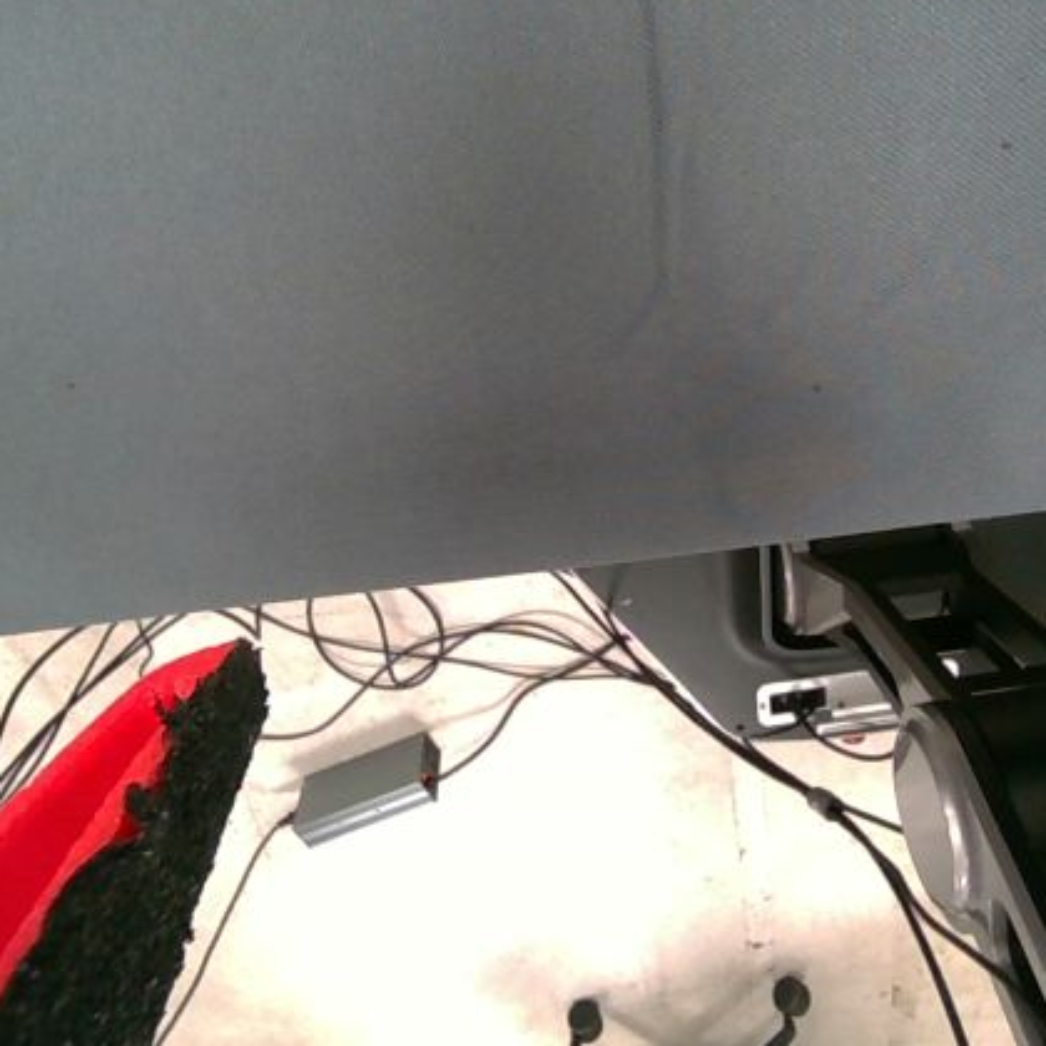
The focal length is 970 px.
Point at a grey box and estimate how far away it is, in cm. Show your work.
Pixel: (374, 788)
Endpoints: (295, 816), (439, 762)
Apparent size = sqrt((439 - 295)^2 + (816 - 762)^2) = 154 px
Actual size ≈ 23.0 cm
Distance from the camera = focal length * actual size / apparent size = 970 * 23.0 / 154 = 144.9 cm
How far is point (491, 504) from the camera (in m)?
0.225
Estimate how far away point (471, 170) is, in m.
0.189
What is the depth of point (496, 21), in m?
0.176
